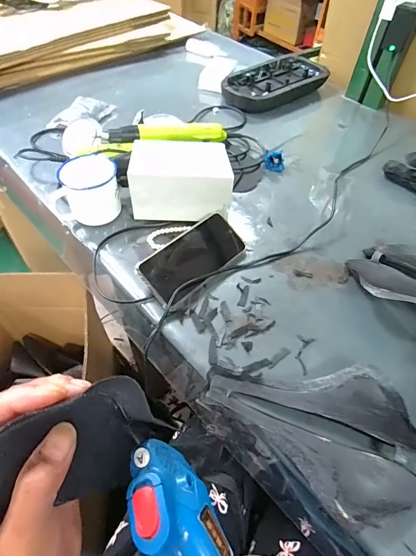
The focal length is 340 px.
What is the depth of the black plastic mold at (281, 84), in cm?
86.4
